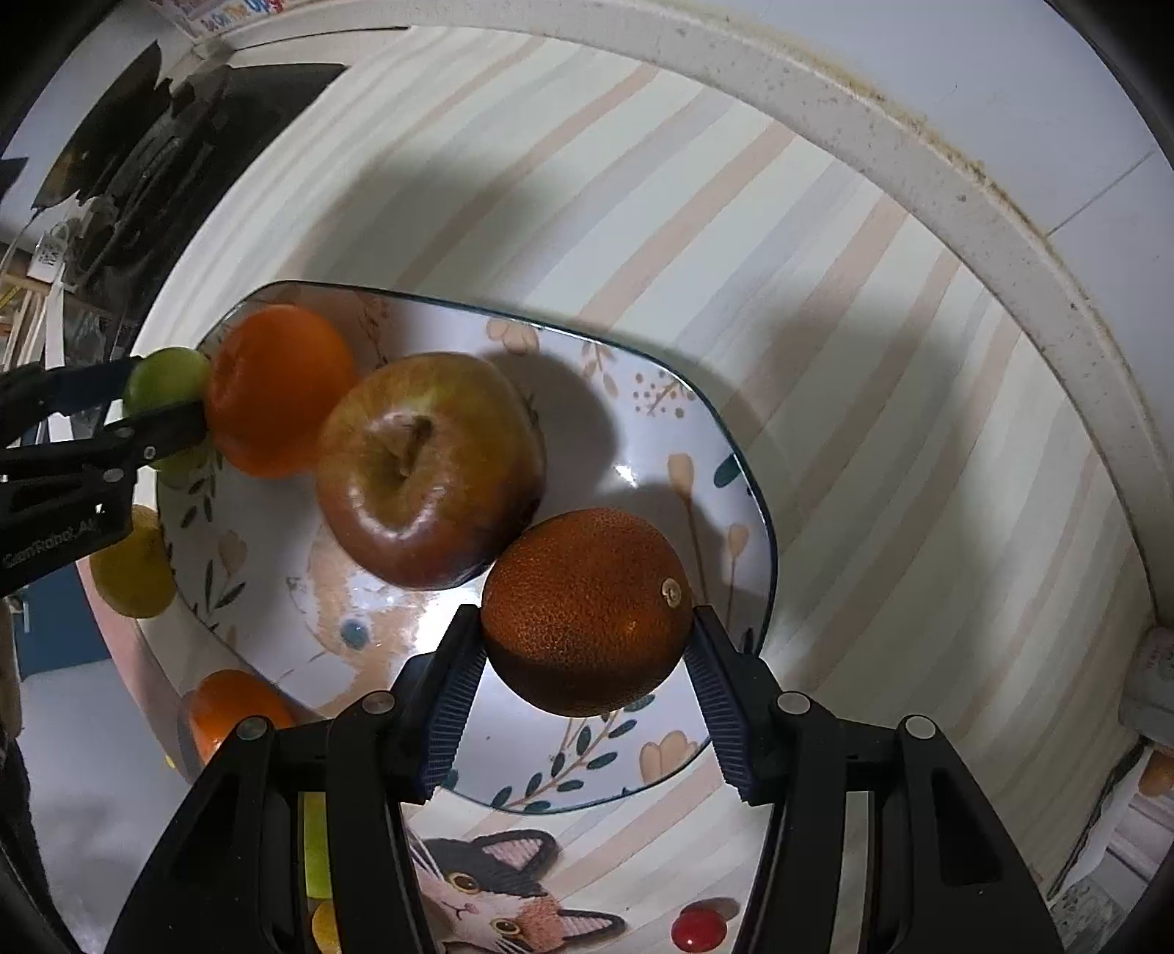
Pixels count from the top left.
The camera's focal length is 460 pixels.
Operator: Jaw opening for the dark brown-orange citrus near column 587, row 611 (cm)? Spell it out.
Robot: Five centimetres.
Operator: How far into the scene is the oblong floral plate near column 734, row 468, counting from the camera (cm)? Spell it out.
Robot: Twelve centimetres.
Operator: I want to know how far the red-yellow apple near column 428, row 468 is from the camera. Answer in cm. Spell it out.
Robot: Ten centimetres.
